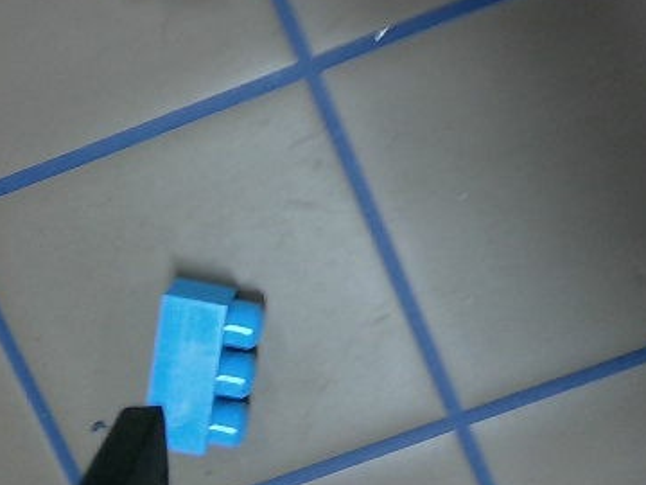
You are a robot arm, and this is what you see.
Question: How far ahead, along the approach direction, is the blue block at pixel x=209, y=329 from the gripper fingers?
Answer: About 30.7 centimeters.

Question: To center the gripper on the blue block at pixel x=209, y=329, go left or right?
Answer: Left.

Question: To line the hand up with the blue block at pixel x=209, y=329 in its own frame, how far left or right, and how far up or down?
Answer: Left 10.1 centimeters; down 9.7 centimeters.

